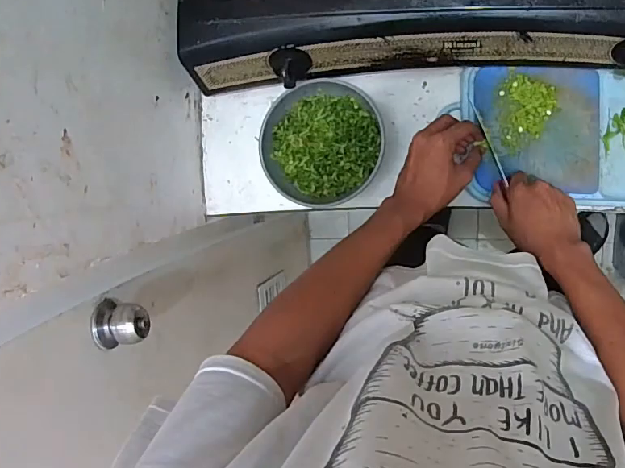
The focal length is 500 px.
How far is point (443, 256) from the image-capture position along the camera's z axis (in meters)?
0.466

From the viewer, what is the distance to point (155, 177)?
624 mm

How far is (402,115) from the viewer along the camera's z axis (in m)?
0.654

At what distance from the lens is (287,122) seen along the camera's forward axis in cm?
64.8

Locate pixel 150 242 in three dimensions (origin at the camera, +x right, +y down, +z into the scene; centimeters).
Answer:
(-21.2, 0.5, 62.3)

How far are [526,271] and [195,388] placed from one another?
12.84 inches

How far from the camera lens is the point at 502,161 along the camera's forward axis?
0.598 meters

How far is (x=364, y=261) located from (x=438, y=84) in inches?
11.81

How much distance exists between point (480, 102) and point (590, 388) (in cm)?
39.8

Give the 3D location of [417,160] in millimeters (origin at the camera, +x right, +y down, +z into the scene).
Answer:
(115, -84, 549)

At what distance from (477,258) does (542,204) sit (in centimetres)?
11.9

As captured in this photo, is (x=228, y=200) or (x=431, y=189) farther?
(x=228, y=200)

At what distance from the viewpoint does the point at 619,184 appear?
57.7 cm

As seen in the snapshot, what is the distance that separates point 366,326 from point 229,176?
40.5 centimetres

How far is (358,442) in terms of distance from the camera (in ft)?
0.820

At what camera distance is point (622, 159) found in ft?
1.881

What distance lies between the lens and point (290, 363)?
40.2 centimetres

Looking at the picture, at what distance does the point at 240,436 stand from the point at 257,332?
0.444ft

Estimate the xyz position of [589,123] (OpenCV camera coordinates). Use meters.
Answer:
(0.347, -0.157, 0.564)
